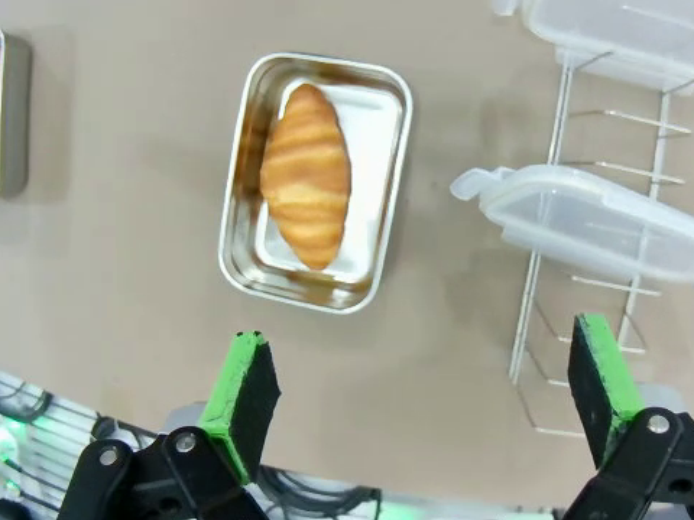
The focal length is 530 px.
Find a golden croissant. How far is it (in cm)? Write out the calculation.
Pixel: (305, 159)
Opposite edges: (305, 84), (305, 263)
Apparent span = 263 − 84 = 179 px
True span ≈ 14.1 cm
Depth = focal length × true span ÷ apparent span = 530 × 14.1 ÷ 179 = 41.7 cm
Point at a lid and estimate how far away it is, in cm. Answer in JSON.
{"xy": [594, 208], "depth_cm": 27.3}
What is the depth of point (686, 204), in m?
0.413
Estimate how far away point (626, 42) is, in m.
0.356
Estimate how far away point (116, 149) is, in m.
0.442
